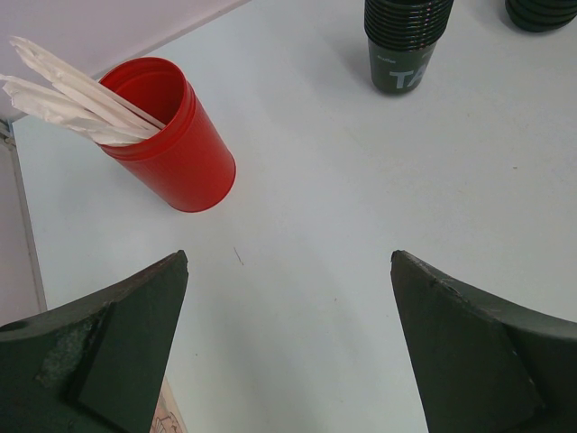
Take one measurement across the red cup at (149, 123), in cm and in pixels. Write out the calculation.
True size ≈ 18.1 cm
Edge pixels: (116, 66), (201, 210)
Apparent size = √((201 − 116)² + (210 − 66)²) = 167 px
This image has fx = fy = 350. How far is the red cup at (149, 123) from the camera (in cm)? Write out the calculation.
Distance from the camera = focal length × true size ÷ apparent size = 350 × 18.1 ÷ 167 = 37.9 cm
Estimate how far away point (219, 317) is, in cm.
40.1
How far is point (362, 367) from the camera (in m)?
0.360
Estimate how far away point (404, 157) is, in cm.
43.5
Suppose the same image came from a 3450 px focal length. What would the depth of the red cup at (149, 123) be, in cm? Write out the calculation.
Distance from the camera = focal length × true size ÷ apparent size = 3450 × 18.1 ÷ 167 = 373.9 cm
